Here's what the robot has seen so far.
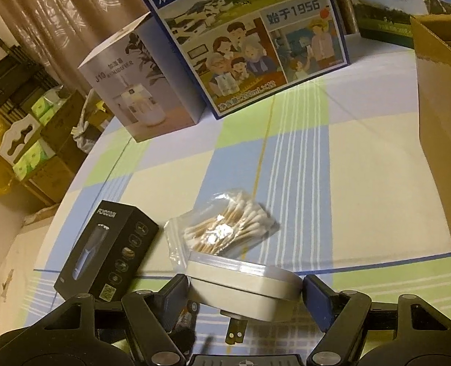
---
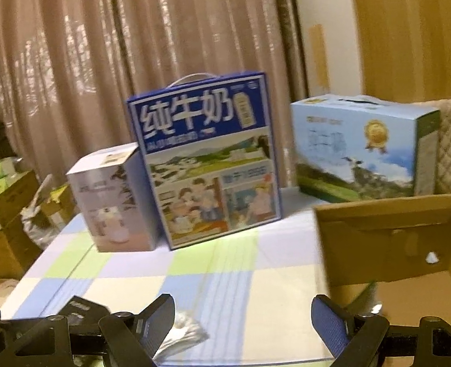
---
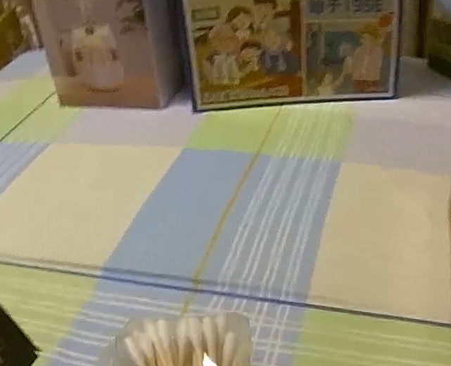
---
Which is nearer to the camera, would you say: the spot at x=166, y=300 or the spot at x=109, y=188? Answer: spot at x=166, y=300
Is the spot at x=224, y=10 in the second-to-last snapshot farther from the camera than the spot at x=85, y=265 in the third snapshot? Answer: Yep.
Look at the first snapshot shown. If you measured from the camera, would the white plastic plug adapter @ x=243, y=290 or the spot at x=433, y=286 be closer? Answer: white plastic plug adapter @ x=243, y=290
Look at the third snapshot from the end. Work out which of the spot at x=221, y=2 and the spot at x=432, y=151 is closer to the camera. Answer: spot at x=432, y=151
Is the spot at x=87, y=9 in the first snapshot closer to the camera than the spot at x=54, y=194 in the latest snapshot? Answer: Nope.
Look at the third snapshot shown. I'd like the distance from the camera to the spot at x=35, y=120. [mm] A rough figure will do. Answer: 584
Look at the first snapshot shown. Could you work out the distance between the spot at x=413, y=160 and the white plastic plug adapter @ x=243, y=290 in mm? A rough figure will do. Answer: 203
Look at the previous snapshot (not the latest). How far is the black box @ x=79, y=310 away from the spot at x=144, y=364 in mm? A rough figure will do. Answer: 382
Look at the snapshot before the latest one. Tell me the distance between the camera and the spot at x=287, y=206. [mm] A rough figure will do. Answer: 625
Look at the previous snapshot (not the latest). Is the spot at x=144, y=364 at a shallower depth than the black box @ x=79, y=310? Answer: Yep.
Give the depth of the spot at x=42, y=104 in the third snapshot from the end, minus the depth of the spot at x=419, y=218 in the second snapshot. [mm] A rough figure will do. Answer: 826
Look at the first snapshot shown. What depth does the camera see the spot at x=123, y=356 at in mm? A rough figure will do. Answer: 53
